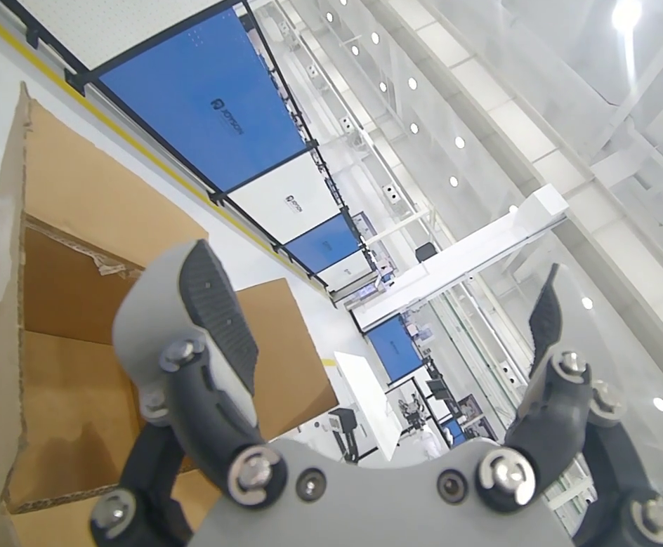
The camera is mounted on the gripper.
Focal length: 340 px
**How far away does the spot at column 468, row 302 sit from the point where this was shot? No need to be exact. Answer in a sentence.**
The camera sees the spot at column 468, row 302 at a depth of 7.5 m.

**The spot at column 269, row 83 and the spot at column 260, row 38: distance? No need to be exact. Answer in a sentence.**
The spot at column 269, row 83 and the spot at column 260, row 38 sit about 0.3 m from each other.

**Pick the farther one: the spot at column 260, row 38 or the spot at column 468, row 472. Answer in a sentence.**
Comparing the spot at column 260, row 38 with the spot at column 468, row 472, the object at greater depth is the spot at column 260, row 38.

